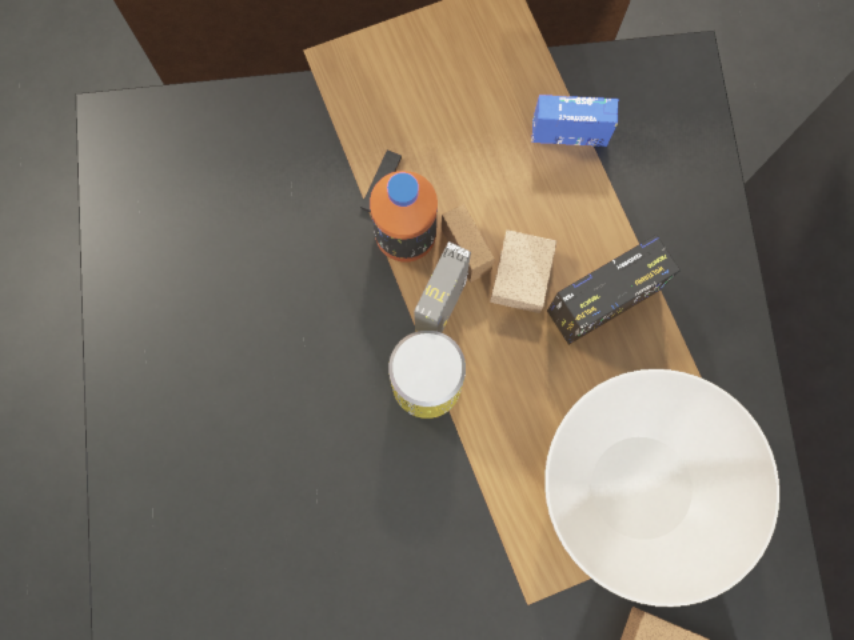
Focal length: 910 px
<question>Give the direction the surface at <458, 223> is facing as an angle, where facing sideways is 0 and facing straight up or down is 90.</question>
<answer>Approximately 89°.</answer>
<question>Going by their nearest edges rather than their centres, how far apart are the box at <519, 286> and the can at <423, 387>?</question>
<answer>Approximately 0.076 m.</answer>
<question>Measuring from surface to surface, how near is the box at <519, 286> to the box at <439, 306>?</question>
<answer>Approximately 0.030 m.</answer>
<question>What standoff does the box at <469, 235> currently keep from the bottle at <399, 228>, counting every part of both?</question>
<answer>Approximately 0.005 m.</answer>
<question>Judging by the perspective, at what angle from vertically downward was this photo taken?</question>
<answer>Approximately 12°.</answer>
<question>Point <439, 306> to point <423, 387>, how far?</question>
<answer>Approximately 0.079 m.</answer>
